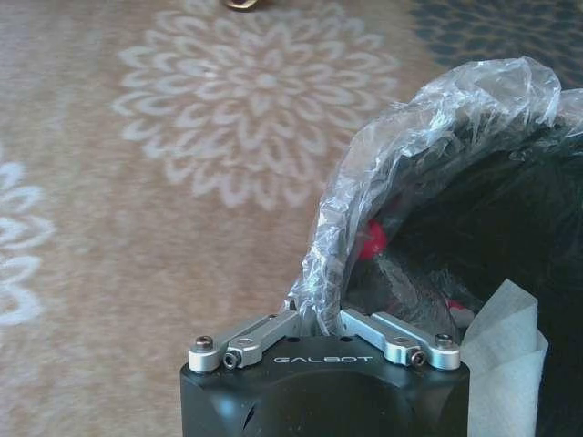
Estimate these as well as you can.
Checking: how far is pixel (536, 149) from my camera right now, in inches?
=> approximately 7.7 inches
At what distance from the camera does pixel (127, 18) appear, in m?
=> approximately 0.592 meters
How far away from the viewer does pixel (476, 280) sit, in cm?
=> approximately 26.7 centimeters
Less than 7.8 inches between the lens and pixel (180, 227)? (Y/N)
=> N
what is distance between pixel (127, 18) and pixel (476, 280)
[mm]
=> approximately 651 millimeters
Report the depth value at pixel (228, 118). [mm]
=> approximately 541 millimeters
